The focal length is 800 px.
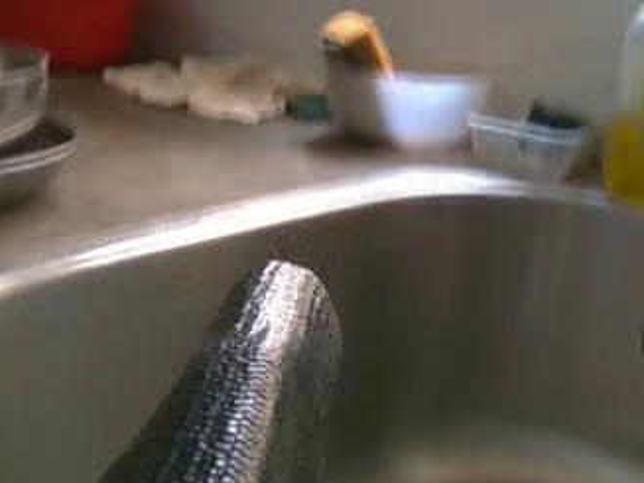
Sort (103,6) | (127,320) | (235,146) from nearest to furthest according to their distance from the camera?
(127,320), (235,146), (103,6)

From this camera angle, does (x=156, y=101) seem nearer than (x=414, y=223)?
No

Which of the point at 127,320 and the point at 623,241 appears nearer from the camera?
the point at 127,320

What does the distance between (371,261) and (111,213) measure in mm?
146

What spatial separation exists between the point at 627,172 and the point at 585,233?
4.6 cm

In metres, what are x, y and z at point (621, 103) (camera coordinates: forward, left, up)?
(0.486, -0.190, 0.088)

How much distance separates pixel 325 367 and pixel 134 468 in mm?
32

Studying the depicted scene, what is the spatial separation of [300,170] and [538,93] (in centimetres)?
20.7

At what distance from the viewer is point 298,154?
553mm

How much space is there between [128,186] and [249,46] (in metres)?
0.423

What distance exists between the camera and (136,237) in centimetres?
38.5

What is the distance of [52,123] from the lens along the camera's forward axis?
17.12 inches

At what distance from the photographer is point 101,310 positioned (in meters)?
0.357

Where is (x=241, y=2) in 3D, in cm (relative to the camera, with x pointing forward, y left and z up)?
(84.4, 8.3, 24.9)

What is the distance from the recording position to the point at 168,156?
527 mm

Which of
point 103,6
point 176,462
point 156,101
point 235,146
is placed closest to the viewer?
point 176,462

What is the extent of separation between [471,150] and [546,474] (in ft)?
0.749

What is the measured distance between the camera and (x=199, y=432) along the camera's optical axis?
65 millimetres

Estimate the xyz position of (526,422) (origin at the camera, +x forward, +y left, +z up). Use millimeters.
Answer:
(528, -138, -122)

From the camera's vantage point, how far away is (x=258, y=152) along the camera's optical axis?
0.554m

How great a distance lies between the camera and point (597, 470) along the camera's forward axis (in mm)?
509

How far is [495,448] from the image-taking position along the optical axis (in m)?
0.526
